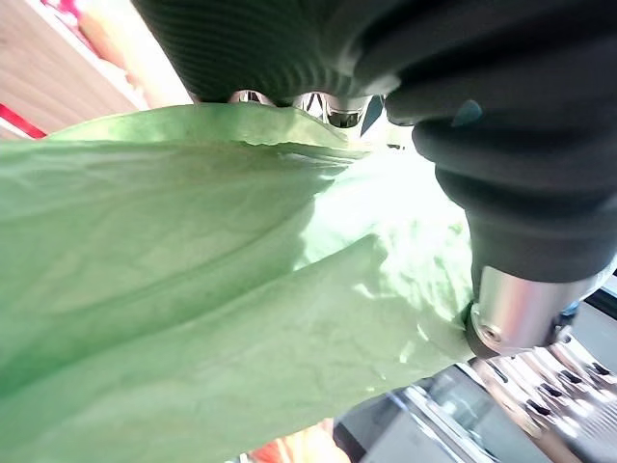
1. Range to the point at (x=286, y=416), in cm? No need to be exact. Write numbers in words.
Nine centimetres.
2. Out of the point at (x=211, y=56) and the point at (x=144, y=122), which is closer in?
The point at (x=211, y=56).
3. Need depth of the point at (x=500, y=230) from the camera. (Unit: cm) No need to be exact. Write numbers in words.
Seven centimetres.
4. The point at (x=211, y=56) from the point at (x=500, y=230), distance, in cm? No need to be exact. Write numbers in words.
Eight centimetres.
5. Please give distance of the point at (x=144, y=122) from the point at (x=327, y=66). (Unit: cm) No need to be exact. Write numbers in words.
Seven centimetres.
